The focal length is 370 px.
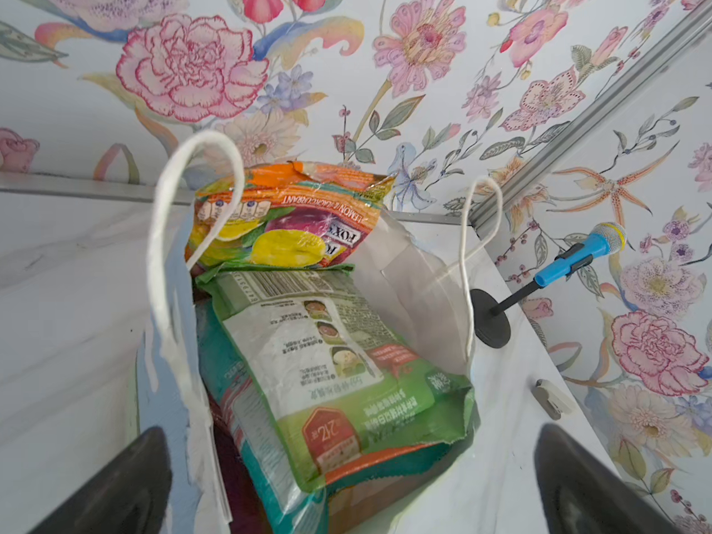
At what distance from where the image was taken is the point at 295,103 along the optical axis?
50.7 cm

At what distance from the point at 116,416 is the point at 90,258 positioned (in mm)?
160

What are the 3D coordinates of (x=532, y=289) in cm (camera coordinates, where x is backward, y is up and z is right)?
(-67.9, -3.5, 31.6)

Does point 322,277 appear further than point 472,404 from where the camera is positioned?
Yes

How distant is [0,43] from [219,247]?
1.052 ft

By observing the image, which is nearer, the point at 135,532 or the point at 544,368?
the point at 135,532

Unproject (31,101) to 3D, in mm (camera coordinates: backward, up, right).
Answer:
(-371, 160, -333)

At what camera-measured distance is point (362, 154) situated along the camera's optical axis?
0.65 metres

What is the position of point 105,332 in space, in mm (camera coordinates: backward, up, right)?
(-374, -59, -247)

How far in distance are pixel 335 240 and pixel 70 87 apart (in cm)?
34.3

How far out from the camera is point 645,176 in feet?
2.41

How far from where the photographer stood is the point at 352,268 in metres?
0.30

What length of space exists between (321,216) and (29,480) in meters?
0.30

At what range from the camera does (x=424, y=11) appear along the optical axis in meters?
0.47

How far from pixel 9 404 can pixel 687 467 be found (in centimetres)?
100.7

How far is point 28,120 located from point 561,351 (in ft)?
3.32

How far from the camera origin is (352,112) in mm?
563

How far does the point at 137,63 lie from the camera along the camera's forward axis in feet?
1.25

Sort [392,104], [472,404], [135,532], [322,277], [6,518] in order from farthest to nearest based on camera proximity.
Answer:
[392,104]
[6,518]
[322,277]
[472,404]
[135,532]

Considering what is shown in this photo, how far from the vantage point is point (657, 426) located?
0.75 metres

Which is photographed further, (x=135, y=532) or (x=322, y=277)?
(x=322, y=277)

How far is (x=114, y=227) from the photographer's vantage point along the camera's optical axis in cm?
43.1

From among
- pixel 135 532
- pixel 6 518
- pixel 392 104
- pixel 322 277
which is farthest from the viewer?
pixel 392 104
